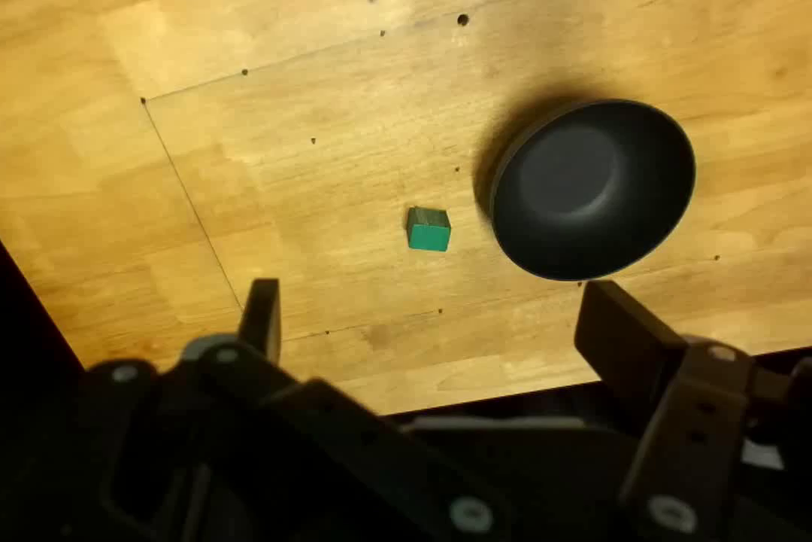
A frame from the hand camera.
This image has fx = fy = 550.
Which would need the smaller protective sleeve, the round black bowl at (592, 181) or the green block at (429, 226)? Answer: the green block
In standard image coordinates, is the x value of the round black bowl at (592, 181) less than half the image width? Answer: no
